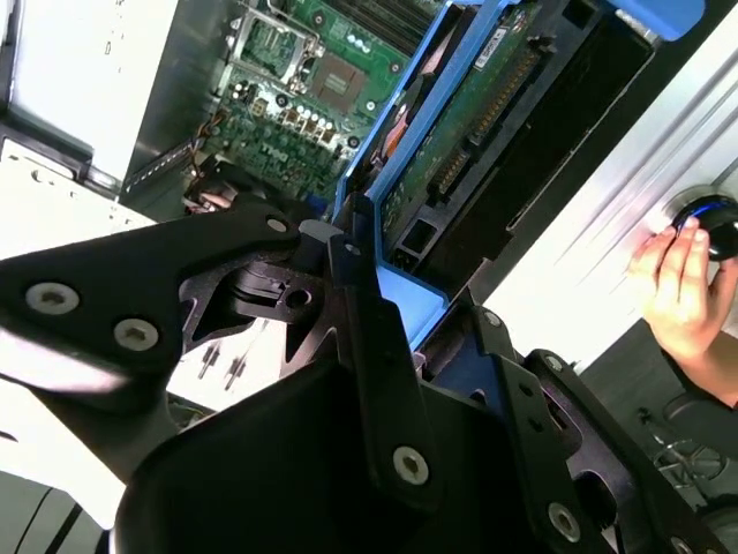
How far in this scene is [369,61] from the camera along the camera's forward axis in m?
0.391

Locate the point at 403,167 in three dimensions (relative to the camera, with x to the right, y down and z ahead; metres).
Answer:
(0.012, -0.036, 0.154)

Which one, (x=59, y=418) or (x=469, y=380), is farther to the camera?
(x=469, y=380)

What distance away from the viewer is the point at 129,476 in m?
0.061

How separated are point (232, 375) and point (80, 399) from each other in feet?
1.743

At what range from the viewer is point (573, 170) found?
27.6 cm

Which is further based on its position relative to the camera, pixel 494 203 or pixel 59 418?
pixel 494 203

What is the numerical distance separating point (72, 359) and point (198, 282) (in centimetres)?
2.9

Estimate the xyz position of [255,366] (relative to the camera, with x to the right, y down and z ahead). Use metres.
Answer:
(-0.145, 0.118, 0.590)

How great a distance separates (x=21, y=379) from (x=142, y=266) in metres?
0.025

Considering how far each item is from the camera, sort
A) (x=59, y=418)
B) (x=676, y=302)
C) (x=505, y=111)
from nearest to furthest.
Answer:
(x=59, y=418), (x=505, y=111), (x=676, y=302)

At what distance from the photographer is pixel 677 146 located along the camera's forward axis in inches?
17.08

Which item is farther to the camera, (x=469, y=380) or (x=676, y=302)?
(x=676, y=302)

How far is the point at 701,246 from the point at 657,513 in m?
0.427

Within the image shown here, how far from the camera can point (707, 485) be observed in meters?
1.576

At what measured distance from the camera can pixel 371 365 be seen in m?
0.081

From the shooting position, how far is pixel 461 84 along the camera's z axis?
13.5 cm

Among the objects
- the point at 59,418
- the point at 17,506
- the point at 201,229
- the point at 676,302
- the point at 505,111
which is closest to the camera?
the point at 59,418

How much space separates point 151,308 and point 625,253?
525mm

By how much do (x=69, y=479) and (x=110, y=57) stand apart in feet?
0.910

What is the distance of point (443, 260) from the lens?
136 millimetres

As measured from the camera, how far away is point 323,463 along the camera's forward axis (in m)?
0.068

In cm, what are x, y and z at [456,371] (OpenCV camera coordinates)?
(2.3, 2.5, 12.0)
